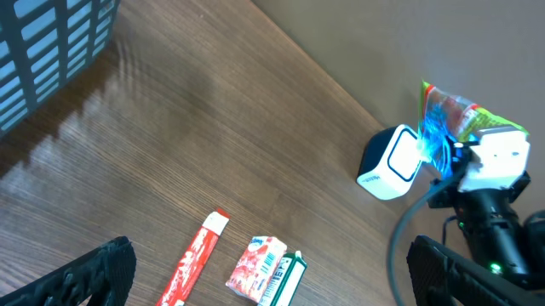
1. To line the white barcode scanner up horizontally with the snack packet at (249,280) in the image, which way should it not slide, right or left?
Right.
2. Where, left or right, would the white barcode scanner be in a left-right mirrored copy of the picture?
Left.
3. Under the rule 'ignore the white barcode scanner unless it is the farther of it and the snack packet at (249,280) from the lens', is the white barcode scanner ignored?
No.
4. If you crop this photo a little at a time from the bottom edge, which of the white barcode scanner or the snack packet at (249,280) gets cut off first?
The snack packet.
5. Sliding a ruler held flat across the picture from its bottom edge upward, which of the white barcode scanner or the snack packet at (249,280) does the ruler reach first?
The snack packet.
